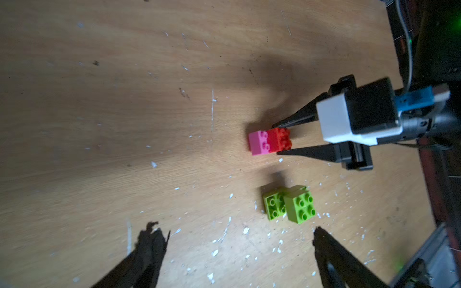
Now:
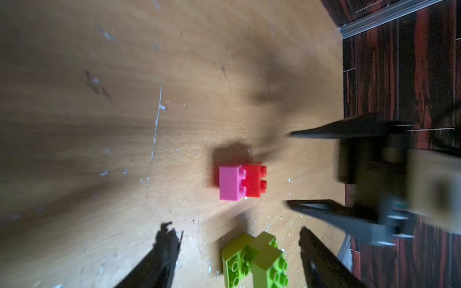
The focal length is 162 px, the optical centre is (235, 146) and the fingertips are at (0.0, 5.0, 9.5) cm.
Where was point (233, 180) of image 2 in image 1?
[257, 139]
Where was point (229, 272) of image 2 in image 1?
[269, 207]
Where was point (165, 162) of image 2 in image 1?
[219, 131]
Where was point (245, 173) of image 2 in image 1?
[265, 134]
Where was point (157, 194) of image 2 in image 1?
[216, 150]
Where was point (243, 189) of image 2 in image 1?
[266, 146]
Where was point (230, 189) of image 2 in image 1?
[256, 146]
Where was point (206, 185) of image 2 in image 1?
[246, 148]
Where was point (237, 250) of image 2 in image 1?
[274, 193]
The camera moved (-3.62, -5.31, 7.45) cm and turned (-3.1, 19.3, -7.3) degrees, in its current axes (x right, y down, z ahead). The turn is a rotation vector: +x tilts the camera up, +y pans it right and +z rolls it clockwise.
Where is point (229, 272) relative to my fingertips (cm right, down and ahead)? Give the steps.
In image 1: (269, 207)
Lens distortion: small
Corrected for the turn = (269, 207) rotated by (3.1, -19.3, 7.3) degrees = (207, 197)
Disparity in y = 197 - 272 = -75 px
Pixels from centre = 197 - 146 = 51 px
Depth = (focal length * move down - pixels from centre * move ahead) / disparity = (162 * (-5.31) - 51 * 7.45) / (-75) = (-860.22 - 379.95) / (-75) = -1240.17 / (-75) = 16.5 cm
Right of the camera ≈ -0.7 cm
Down from the camera ≈ 12.1 cm
From the fingertips = (right, down, depth) - fingertips = (-0.7, 12.1, 16.5) - (0.0, 5.0, 9.5) = (-0.7, 7.1, 7.0) cm
Is that point where the fingertips would close? no
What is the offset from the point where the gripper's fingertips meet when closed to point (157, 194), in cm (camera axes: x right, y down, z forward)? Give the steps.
In image 1: (216, 150)
Lens distortion: small
Corrected for the turn = (216, 150) rotated by (3.1, -19.3, 7.3) degrees = (156, 135)
Disparity in y = 135 - 194 = -59 px
Pixels from centre = 135 - 146 = -11 px
Depth = (focal length * move down - pixels from centre * move ahead) / disparity = (162 * (-5.31) - (-11) * 7.45) / (-59) = (-860.22 - (-81.95)) / (-59) = -778.27 / (-59) = 13.2 cm
Right of the camera ≈ -6.5 cm
Down from the camera ≈ 3.7 cm
From the fingertips = (right, down, depth) - fingertips = (-6.5, 3.7, 13.2) - (0.0, 5.0, 9.5) = (-6.5, -1.3, 3.7) cm
Is that point where the fingertips would close? no
